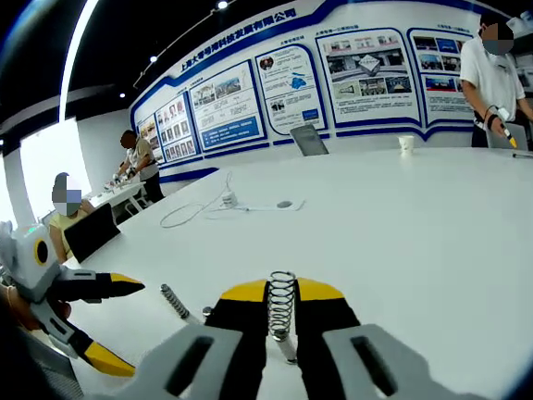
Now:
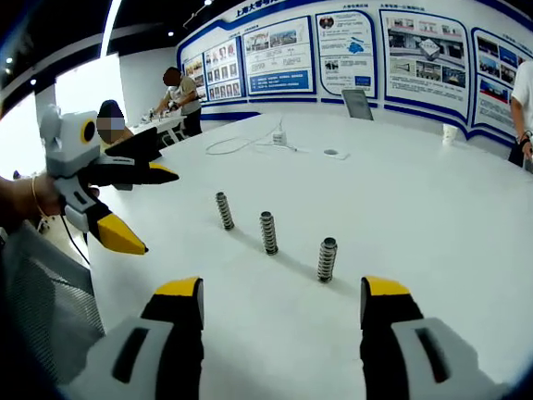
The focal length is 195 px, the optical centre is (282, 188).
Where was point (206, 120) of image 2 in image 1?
[166, 183]
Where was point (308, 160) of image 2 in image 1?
[261, 220]
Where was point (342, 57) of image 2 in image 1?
[287, 95]
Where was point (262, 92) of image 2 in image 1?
[215, 146]
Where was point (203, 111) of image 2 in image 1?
[161, 174]
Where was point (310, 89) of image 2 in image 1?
[261, 134]
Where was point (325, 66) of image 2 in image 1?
[271, 108]
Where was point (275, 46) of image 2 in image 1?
[221, 97]
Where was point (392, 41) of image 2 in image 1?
[332, 67]
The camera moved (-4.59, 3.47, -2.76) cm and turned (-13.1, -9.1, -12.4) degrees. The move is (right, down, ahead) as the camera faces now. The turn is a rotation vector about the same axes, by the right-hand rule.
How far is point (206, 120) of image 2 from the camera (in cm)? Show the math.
Same point in image 1: (166, 183)
Lens distortion: too large to triangulate
Estimated depth: about 381.4 cm
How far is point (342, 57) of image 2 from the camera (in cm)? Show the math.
Same point in image 1: (287, 95)
Lens distortion: too large to triangulate
Estimated depth: about 173.9 cm
